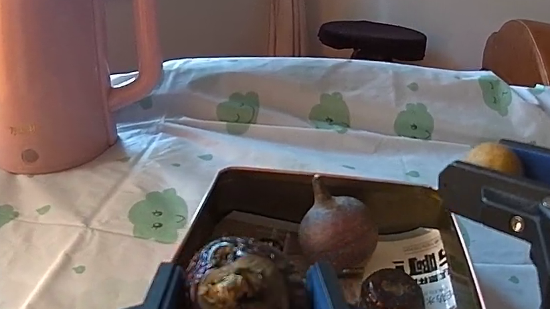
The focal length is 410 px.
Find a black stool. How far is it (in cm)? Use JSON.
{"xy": [373, 40], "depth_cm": 193.5}
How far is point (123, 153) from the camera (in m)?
0.39
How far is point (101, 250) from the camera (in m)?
0.26
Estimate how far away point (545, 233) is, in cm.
8.2
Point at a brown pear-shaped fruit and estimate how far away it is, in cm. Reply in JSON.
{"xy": [340, 231], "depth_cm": 22.0}
